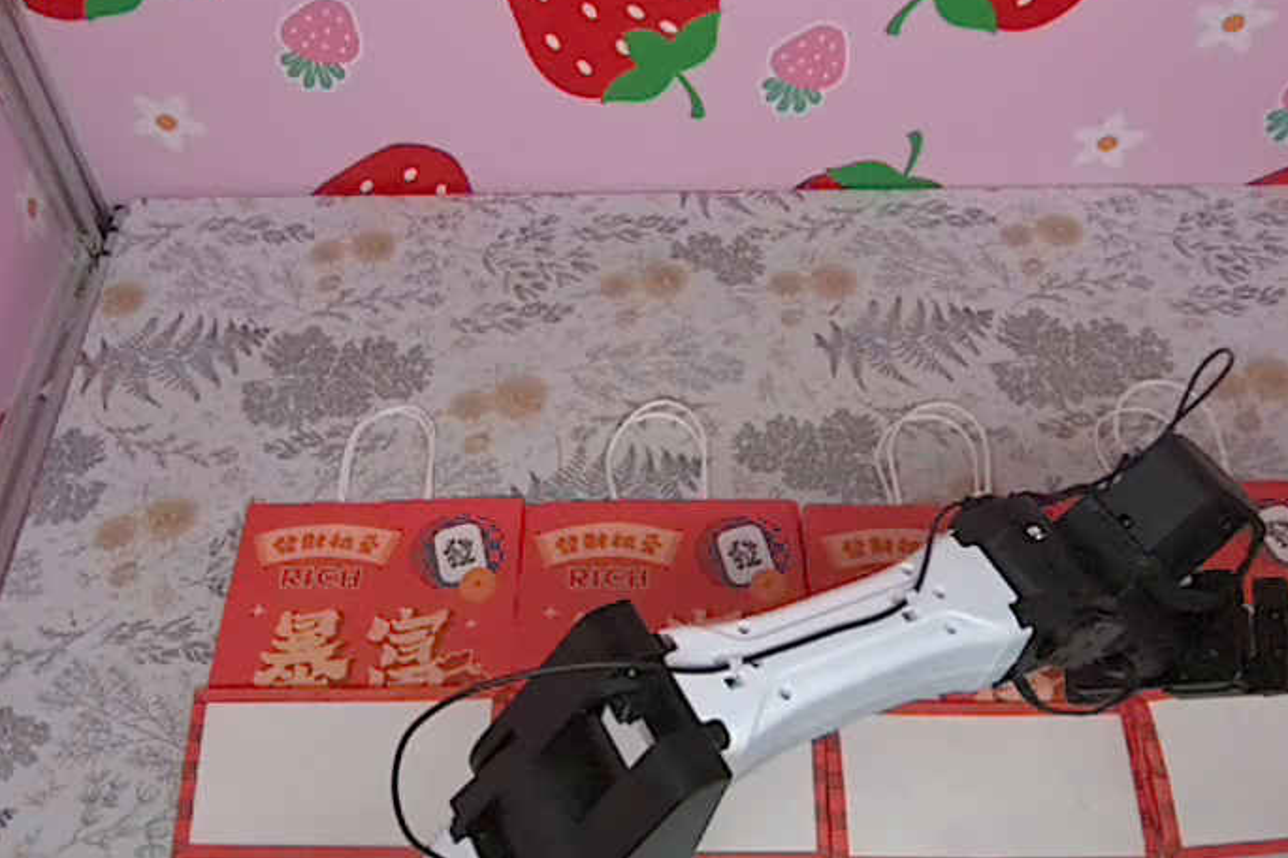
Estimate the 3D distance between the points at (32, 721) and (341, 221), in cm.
49.3
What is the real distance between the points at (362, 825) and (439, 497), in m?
0.255
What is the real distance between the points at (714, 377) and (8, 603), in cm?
55.5
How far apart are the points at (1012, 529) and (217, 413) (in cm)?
68.1
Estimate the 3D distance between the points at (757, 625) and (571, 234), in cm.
67.2
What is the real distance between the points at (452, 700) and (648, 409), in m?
0.563
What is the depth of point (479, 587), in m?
0.993
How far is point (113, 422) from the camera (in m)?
1.096
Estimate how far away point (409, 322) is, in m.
1.164
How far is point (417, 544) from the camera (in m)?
1.019
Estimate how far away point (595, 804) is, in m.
0.562
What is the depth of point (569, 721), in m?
0.574
